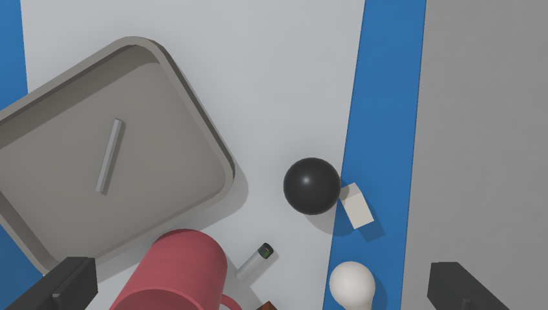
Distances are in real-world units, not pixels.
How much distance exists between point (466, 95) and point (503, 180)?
327 mm

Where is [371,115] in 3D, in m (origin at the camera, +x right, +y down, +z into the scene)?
(0.100, -0.041, 0.366)

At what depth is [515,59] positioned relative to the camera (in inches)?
43.63

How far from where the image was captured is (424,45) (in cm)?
109.7

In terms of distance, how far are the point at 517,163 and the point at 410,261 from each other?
488 mm

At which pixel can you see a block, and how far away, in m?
(355, 205), 0.355 m

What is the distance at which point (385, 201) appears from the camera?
39.0cm

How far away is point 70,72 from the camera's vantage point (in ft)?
1.087

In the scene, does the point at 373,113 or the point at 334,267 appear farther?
the point at 334,267

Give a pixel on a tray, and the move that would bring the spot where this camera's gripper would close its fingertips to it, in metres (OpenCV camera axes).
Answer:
[73, 147], offset (-0.204, -0.042, 0.267)

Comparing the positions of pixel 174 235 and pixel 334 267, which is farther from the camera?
pixel 334 267

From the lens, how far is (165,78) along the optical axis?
35.1 cm

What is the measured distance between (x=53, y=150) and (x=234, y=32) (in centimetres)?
22.2

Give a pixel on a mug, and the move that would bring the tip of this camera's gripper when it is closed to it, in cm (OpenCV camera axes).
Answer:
(179, 272), offset (-8.1, 7.0, 21.5)

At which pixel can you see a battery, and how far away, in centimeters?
(254, 262), 38.9 centimeters

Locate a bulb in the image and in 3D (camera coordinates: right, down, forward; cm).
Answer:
(353, 286), at (8.0, 13.3, 36.2)

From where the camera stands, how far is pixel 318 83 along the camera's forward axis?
1.167ft

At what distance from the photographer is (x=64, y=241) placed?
1.293 feet

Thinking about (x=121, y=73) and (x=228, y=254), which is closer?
(x=121, y=73)

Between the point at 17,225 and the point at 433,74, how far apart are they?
1.119 m

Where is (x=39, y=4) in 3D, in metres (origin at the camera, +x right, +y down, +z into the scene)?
(-0.221, -0.142, 0.337)

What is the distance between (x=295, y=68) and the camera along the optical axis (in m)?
0.352

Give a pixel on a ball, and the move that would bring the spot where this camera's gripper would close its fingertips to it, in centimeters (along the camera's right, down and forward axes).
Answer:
(312, 186), offset (3.8, -0.6, 22.4)
